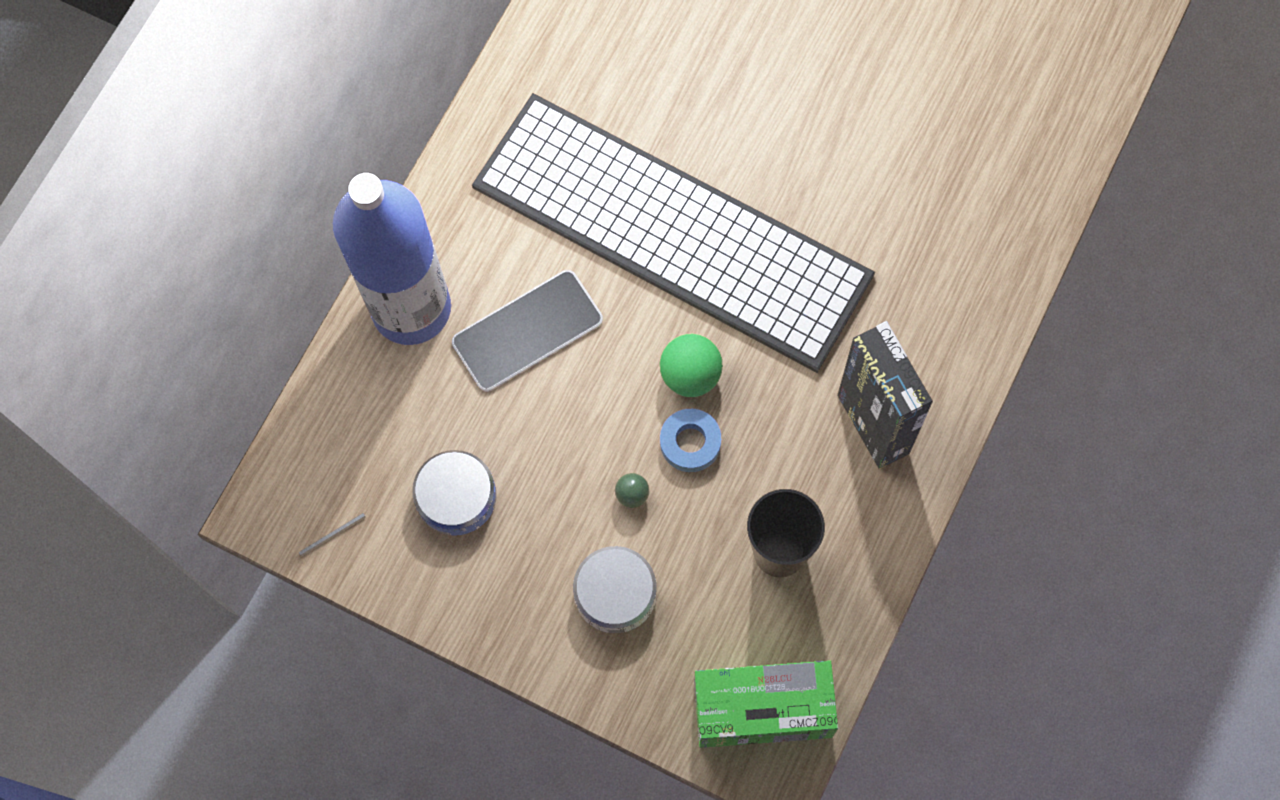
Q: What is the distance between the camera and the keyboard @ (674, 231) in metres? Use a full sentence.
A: The depth of the keyboard @ (674, 231) is 2.00 meters.
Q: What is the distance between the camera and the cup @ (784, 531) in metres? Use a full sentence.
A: The depth of the cup @ (784, 531) is 1.91 meters.
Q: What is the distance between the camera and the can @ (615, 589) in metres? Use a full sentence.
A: The depth of the can @ (615, 589) is 1.86 meters.
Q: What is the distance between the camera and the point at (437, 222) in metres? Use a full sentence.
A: The depth of the point at (437, 222) is 2.02 meters.
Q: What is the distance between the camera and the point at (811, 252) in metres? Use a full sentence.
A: The depth of the point at (811, 252) is 1.99 meters.
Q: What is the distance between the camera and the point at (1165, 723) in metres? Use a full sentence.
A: The depth of the point at (1165, 723) is 2.52 meters.
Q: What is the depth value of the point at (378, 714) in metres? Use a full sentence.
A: The camera is separated from the point at (378, 714) by 2.54 meters.
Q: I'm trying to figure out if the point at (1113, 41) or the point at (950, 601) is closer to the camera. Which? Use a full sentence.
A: Of the point at (1113, 41) and the point at (950, 601), nearest the camera position is the point at (1113, 41).
